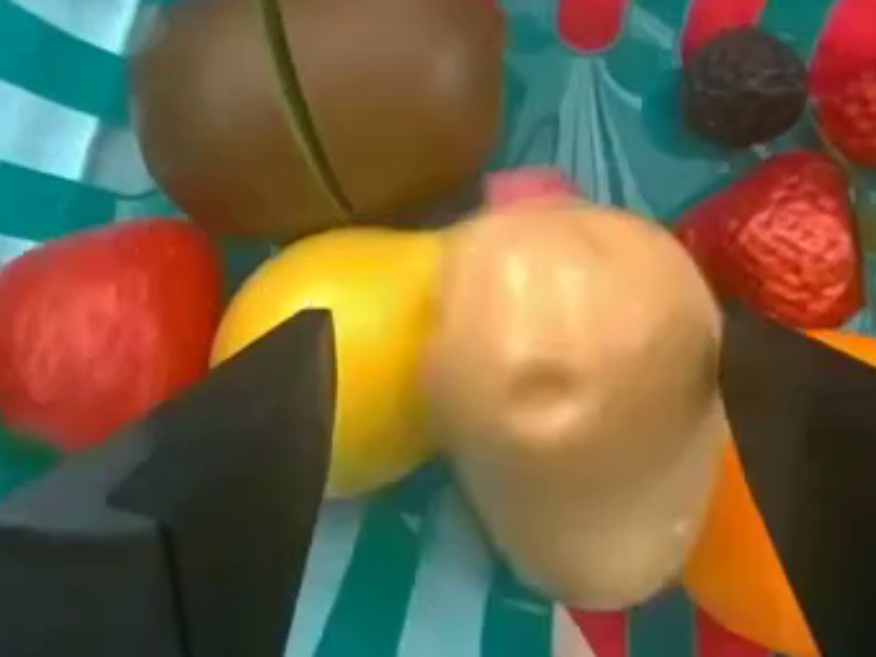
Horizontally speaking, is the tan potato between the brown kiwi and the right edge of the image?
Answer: Yes
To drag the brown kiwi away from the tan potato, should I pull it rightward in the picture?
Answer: No
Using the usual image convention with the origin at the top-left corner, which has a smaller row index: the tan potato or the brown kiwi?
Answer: The brown kiwi
